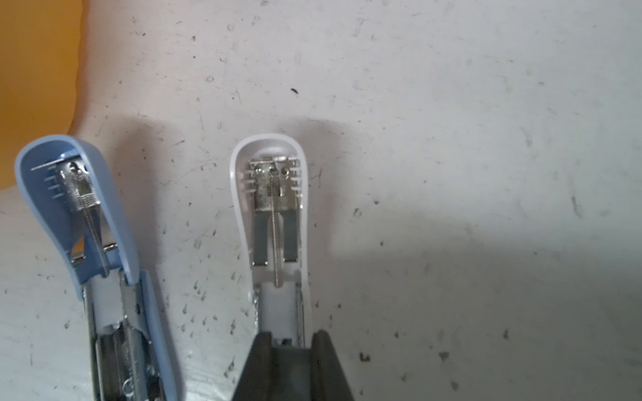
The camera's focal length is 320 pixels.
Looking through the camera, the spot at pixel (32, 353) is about 134mm away.
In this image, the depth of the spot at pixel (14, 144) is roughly 116mm.
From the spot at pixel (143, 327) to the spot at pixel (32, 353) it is 56mm.
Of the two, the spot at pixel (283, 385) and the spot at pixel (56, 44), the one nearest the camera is the spot at pixel (283, 385).
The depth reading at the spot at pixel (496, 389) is 136mm.
